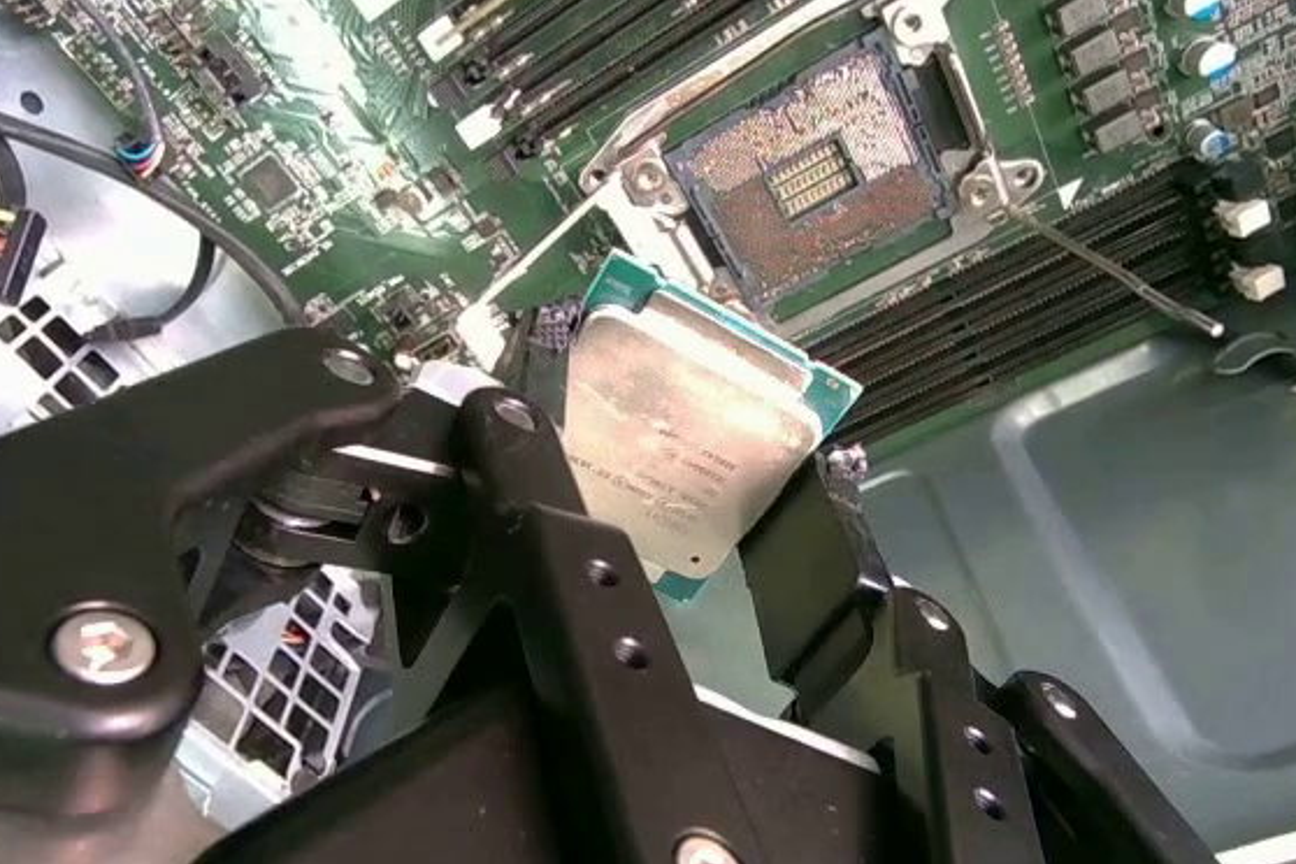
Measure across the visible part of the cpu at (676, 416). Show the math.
True size: about 4.5 cm
Opposite edges: (569, 325), (773, 498)
Size in the image = sqrt((773 - 569)^2 + (498 - 325)^2) = 267 px
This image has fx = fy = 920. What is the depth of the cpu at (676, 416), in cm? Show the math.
Distance = focal length * true size / size in the image = 920 * 4.5 / 267 = 15.5 cm
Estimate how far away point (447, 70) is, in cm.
22.2
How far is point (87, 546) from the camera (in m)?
0.070
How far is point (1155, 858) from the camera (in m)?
0.094
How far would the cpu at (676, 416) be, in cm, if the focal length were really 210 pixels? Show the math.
Distance = focal length * true size / size in the image = 210 * 4.5 / 267 = 3.5 cm
